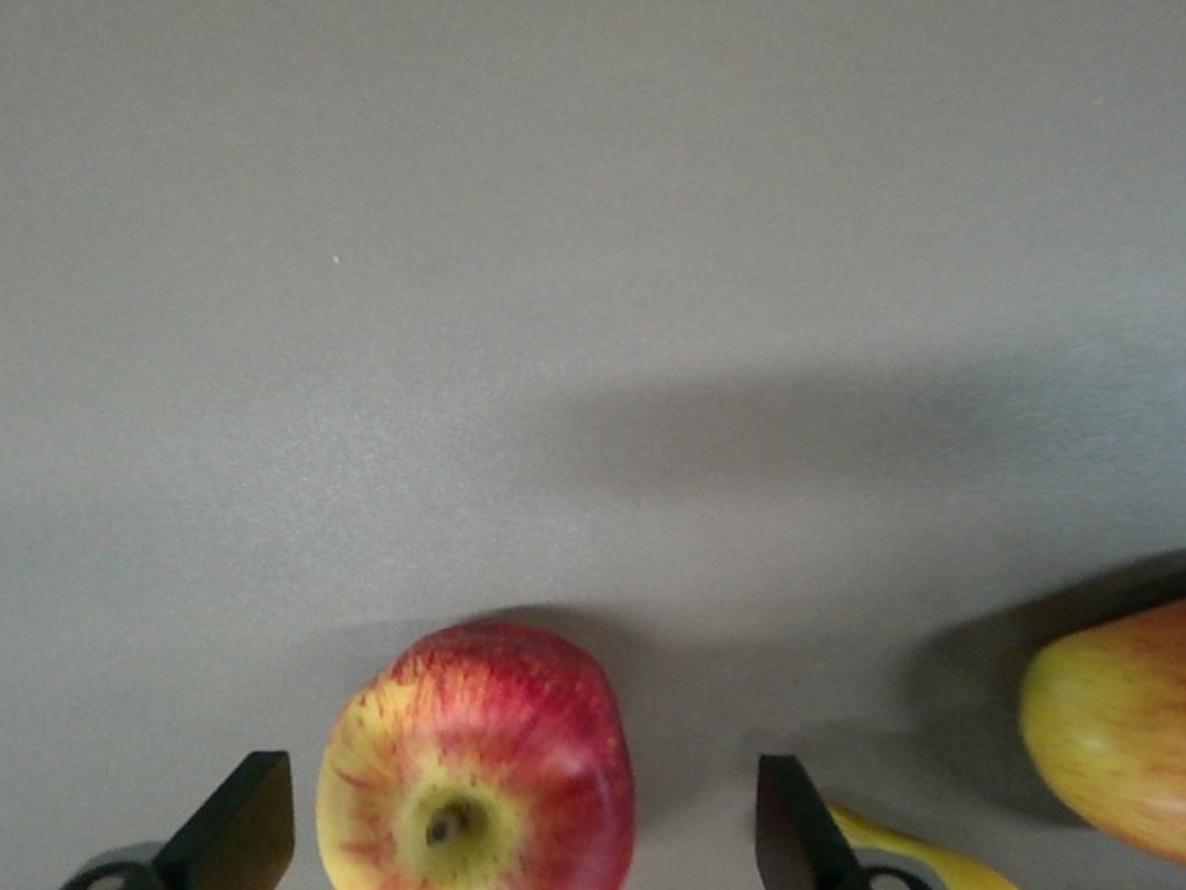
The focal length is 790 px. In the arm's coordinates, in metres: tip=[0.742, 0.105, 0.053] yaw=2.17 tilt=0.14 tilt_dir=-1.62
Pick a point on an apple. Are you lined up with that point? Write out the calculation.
Apple: at (476, 821)
Where the gripper would land: (524, 797)
Error right in the image: about -0.008 m
Error up in the image: about -0.003 m
Image right, in the arm's axes = (cos(yaw), sin(yaw)) = (cos(2.17), sin(2.17)) = (-0.564, 0.826)
Image up, in the arm's axes = (-sin(yaw), cos(yaw)) = (-0.826, -0.564)
Move = error right * image right + error up * image up = -0.008 * (-0.564, 0.826) + (-0.003) * (-0.826, -0.564) = (0.007, -0.005) m
Goal = tip + move = (0.742, 0.105) + (0.007, -0.005) = (0.749, 0.100) m
Length of the move = sqrt(0.007^2 + (-0.005)^2) = 0.009 m
Lined up (within 0.02 m)? 0.009 < 0.02, so yes
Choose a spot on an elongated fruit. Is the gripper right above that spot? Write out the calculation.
Elongated fruit: at (1129, 727)
Where the gripper would land: (524, 797)
Error right in the image: about 0.124 m
Error up in the image: about 0.012 m
Image right, in the arm's axes = (cos(yaw), sin(yaw)) = (cos(2.17), sin(2.17)) = (-0.564, 0.826)
Image up, in the arm's axes = (-sin(yaw), cos(yaw)) = (-0.826, -0.564)
Move = error right * image right + error up * image up = 0.124 * (-0.564, 0.826) + 0.012 * (-0.826, -0.564) = (-0.080, 0.096) m
Goal = tip + move = (0.742, 0.105) + (-0.080, 0.096) = (0.662, 0.201) m
Length of the move = sqrt((-0.080)^2 + 0.096^2) = 0.125 m
Lined up (within 0.02 m)? 0.125 >= 0.02, so no
